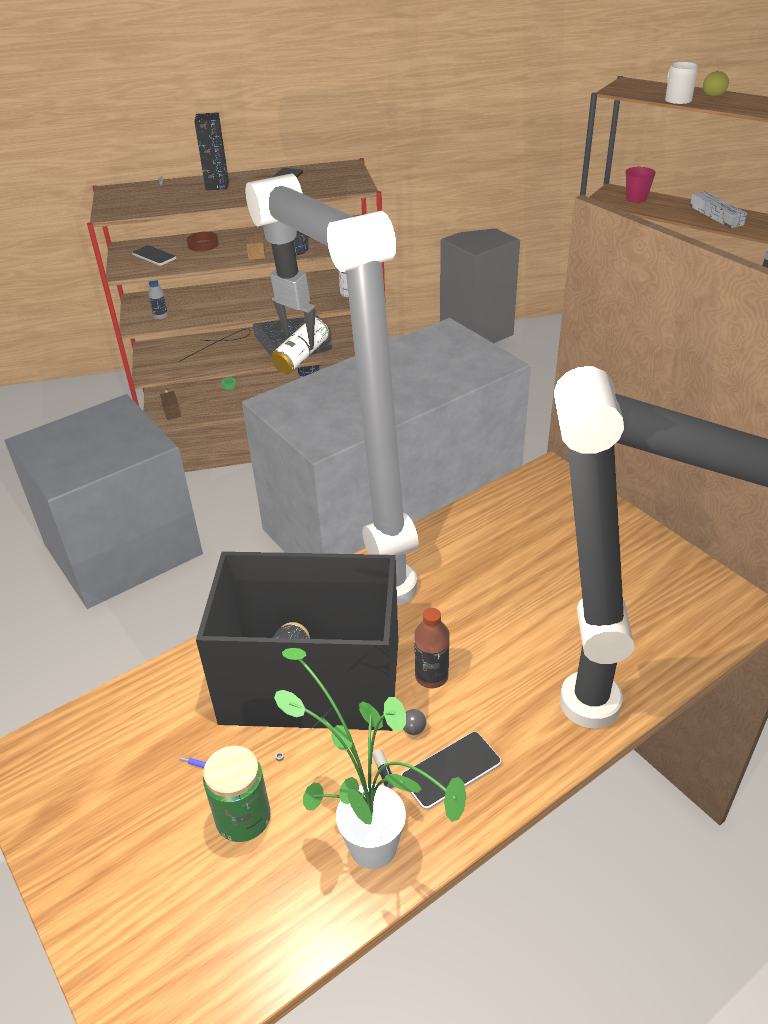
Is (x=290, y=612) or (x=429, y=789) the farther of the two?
(x=290, y=612)

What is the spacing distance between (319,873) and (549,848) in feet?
3.191

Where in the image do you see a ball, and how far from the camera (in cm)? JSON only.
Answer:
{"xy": [414, 722], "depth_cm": 146.3}

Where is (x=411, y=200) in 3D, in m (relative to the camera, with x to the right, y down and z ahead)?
(0.111, -1.261, 3.585)

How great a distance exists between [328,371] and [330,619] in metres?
1.328

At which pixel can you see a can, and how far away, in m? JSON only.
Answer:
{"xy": [298, 347], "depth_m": 1.754}

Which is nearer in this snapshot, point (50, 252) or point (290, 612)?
point (290, 612)

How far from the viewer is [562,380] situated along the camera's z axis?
44.96 inches

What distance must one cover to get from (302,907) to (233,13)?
9.547 ft

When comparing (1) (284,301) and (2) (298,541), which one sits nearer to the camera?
(1) (284,301)

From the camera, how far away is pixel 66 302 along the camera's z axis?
3577 mm

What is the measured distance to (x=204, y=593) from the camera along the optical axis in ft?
9.147

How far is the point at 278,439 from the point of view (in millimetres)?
2549

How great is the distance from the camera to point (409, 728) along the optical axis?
1465 mm

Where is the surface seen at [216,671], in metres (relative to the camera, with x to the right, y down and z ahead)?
(-0.269, 0.256, 1.423)

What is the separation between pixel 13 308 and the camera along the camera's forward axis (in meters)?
3.550

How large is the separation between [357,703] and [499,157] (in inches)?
108.64

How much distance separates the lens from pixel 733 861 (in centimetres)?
207.0

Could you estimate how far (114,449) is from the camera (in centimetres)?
263.5
